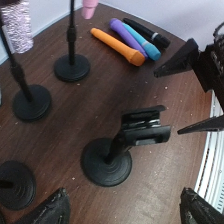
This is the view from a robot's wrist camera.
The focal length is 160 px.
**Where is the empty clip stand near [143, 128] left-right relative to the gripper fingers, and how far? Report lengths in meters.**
right 0.019 meters

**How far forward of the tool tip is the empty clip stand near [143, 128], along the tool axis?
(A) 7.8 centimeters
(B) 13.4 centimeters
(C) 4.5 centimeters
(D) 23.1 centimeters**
(A) 7.8 centimeters

